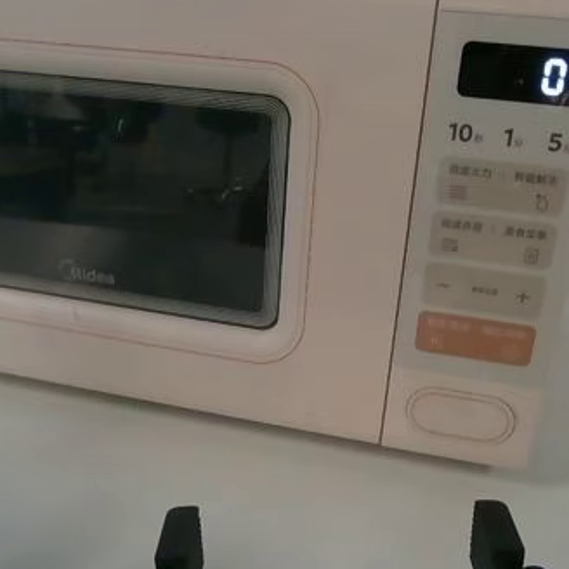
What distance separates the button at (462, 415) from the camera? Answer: about 37.0 centimetres
